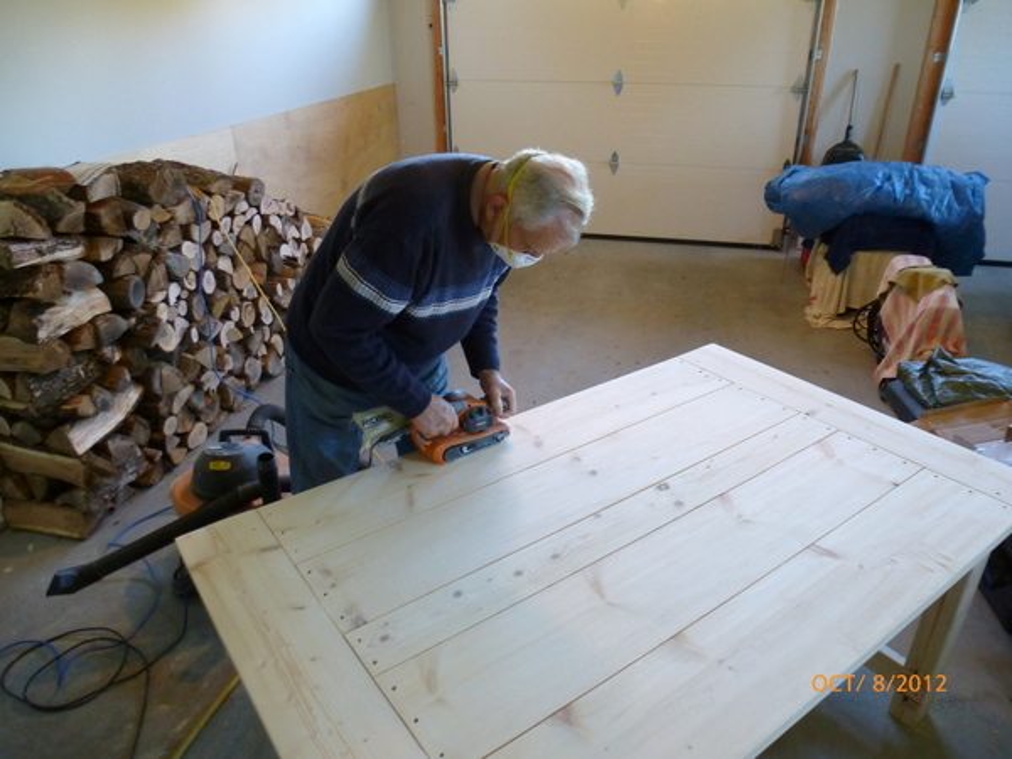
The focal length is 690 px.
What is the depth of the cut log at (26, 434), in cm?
211.9
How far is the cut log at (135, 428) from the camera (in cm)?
235.5
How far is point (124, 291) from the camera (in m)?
2.18
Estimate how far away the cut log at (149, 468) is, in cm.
243.8
